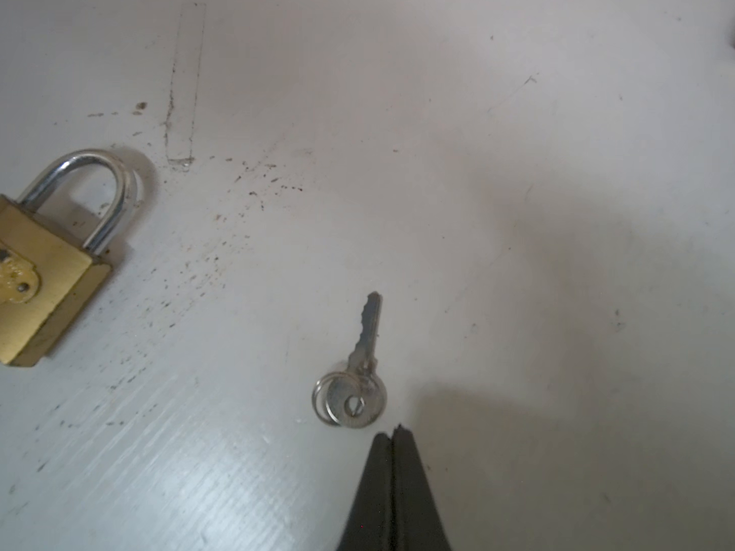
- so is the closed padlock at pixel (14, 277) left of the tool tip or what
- yes
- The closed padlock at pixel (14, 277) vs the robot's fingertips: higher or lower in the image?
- The closed padlock at pixel (14, 277) is higher in the image.
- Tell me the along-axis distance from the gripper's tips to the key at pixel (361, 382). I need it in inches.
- Close to 1.1 inches.
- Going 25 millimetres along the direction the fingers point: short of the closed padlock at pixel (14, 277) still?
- yes
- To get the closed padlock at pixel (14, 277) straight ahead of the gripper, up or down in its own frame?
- Shift up.
